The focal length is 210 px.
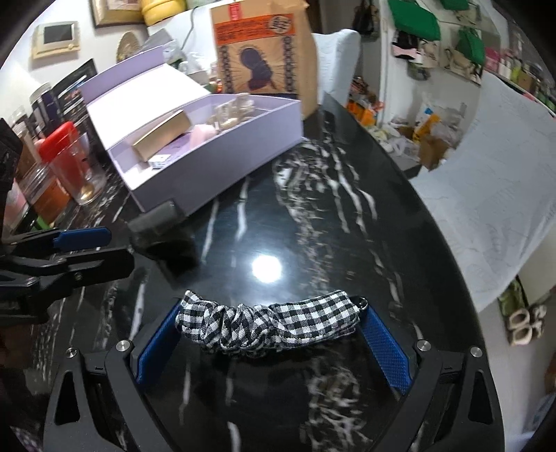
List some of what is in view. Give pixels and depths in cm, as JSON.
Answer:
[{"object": "checked scrunchie", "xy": [268, 323], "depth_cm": 8.4}, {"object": "box", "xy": [222, 163], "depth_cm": 20.0}, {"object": "table", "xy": [313, 216], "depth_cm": 18.0}]

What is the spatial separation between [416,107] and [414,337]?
7.160 ft

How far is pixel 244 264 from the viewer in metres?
0.159

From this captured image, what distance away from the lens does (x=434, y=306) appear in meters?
0.115

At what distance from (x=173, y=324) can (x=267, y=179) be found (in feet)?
0.565

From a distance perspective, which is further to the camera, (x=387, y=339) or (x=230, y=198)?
(x=230, y=198)

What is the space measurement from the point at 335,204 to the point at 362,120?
1.826 meters

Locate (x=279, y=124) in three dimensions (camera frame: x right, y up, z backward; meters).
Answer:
(0.007, 0.131, -0.225)

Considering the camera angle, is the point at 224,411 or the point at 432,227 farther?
the point at 432,227

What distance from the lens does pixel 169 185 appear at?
0.169m

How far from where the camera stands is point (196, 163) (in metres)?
0.179

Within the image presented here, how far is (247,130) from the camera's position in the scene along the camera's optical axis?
7.85 inches

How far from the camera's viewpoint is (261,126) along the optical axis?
0.209 metres

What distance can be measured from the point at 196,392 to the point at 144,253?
10.7 cm

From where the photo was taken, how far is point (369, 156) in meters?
0.233

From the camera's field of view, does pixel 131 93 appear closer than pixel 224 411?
No

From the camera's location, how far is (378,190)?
0.633 ft

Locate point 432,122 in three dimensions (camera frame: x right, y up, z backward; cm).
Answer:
(134.2, 97.3, -123.7)
